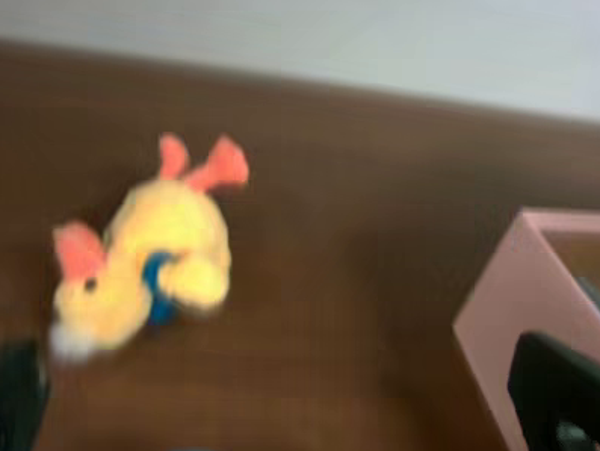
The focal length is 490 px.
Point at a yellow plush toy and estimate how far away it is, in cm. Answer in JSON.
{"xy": [148, 271], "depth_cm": 27.0}
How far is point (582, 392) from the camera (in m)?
0.074
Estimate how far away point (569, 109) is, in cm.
65.2
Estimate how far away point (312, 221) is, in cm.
39.6
